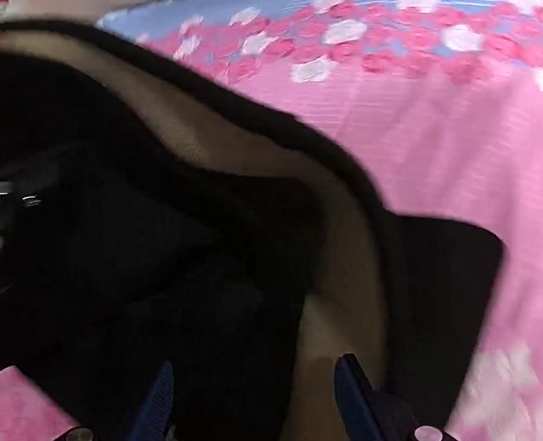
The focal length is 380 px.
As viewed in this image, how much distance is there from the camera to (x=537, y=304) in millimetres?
132

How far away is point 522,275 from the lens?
0.141 m

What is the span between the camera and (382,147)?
0.207 metres

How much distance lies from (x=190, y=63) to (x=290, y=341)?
29.3 centimetres

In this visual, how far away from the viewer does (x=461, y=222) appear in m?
0.165

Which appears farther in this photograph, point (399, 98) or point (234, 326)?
point (399, 98)

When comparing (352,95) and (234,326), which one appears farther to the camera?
(352,95)

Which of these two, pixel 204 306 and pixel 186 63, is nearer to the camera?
pixel 204 306

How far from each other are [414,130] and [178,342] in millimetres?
174

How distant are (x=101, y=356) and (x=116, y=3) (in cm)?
58.1

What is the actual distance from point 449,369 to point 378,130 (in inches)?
5.42

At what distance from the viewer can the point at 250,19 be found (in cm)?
34.1

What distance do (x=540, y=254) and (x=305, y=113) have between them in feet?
0.547

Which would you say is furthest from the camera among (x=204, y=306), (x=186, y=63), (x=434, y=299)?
(x=186, y=63)

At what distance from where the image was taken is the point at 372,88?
0.231 metres

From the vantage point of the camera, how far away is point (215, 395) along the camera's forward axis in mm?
160

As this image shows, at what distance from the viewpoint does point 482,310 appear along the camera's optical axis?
0.143 metres

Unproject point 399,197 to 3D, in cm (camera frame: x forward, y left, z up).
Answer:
(18.8, -6.6, 1.3)

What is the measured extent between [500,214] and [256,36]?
0.854 feet

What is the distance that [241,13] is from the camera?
1.161 ft

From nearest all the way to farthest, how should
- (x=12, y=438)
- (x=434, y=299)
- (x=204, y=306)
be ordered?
1. (x=434, y=299)
2. (x=204, y=306)
3. (x=12, y=438)

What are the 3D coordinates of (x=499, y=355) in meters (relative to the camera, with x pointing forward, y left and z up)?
(0.130, -0.097, -0.053)

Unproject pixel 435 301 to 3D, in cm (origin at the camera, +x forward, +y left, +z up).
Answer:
(15.4, -7.3, -3.4)
